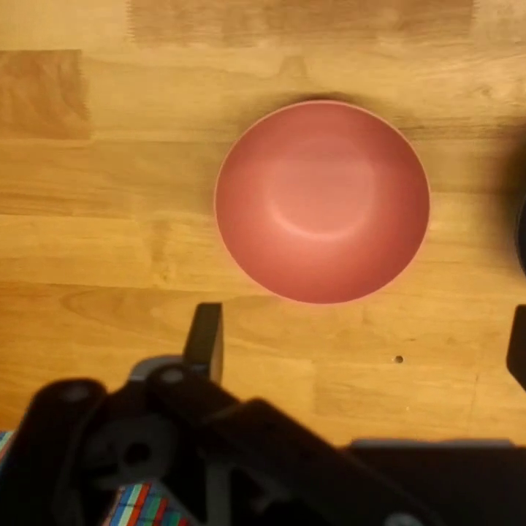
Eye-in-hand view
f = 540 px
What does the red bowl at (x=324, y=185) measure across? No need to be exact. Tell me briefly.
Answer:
Measured across, the red bowl at (x=324, y=185) comes to 17 centimetres.
